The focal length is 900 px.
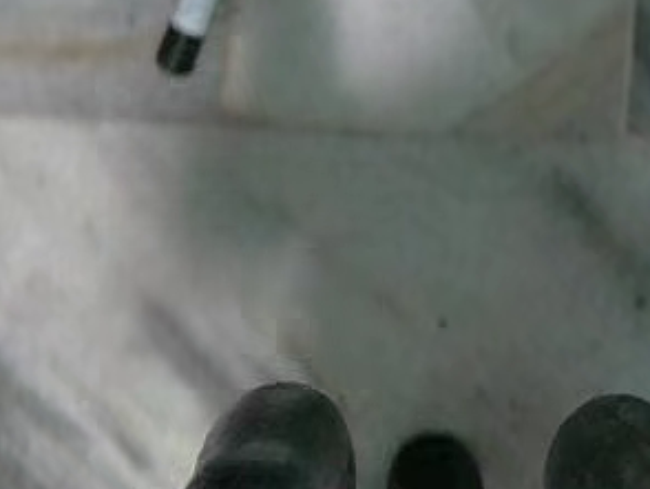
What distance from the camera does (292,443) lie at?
8.0cm

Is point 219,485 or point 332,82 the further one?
point 332,82

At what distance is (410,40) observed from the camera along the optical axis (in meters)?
0.66

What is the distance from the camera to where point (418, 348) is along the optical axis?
64.4 cm

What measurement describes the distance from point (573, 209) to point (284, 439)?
59.9 centimetres

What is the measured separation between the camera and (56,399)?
656 millimetres

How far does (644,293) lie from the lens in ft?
2.10

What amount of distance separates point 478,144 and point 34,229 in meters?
0.33

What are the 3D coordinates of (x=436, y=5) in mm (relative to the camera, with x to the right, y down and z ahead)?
(81, -170, 666)

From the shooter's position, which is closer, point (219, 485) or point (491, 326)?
point (219, 485)

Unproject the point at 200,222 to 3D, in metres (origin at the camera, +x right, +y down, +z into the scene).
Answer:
(-0.090, -0.014, 0.663)

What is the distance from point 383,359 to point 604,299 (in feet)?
0.55

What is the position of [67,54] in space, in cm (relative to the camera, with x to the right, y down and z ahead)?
(-18.4, -13.4, 68.2)

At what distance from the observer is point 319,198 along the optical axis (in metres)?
0.66

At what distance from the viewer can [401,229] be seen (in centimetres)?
65.4

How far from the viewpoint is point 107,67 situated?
0.68 meters

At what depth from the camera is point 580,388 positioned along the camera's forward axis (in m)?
0.64

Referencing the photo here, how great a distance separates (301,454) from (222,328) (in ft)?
1.91

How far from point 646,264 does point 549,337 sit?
89 millimetres

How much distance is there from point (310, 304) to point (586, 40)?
27.6 cm
